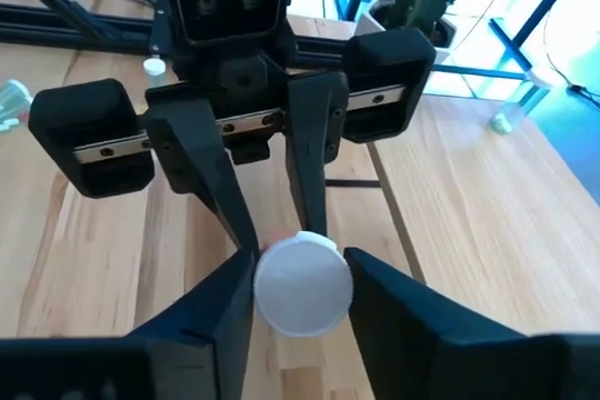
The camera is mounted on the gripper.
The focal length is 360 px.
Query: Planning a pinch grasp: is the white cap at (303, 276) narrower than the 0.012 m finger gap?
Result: no
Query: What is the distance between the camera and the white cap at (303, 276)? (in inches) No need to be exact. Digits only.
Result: 4
